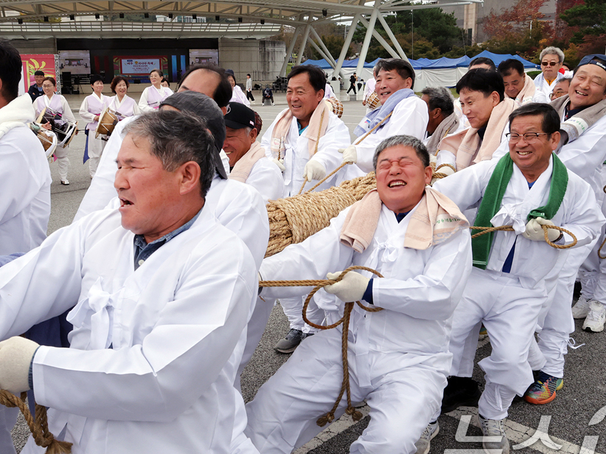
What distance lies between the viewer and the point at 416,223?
277 centimetres

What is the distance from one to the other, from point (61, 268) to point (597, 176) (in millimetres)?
4221

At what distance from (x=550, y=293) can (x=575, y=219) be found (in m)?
0.45

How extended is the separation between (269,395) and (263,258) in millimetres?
610

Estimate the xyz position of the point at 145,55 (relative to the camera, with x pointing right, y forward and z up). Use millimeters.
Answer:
(-11959, 43670, 13094)

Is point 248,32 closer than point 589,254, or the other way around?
point 589,254

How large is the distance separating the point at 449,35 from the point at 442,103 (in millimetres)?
54858

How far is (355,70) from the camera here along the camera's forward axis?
137 feet

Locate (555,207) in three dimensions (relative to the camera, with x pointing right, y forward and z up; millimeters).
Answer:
(1374, 3317, 108)

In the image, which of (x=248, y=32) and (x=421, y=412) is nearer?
(x=421, y=412)

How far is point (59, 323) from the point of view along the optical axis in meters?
2.05

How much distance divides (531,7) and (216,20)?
30.5 m

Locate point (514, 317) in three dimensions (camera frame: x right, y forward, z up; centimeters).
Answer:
(113, 326, -49)

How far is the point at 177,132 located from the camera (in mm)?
1693

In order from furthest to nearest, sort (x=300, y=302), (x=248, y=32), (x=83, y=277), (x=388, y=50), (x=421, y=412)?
1. (x=248, y=32)
2. (x=388, y=50)
3. (x=300, y=302)
4. (x=421, y=412)
5. (x=83, y=277)

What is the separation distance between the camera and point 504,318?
3.27 m

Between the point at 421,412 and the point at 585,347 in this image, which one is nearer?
the point at 421,412

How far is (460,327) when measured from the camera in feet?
10.8

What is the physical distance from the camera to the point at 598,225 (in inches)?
139

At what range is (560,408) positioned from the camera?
359 cm

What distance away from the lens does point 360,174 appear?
194 inches

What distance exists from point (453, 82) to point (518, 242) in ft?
131

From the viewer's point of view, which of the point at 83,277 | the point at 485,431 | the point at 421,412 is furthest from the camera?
the point at 485,431
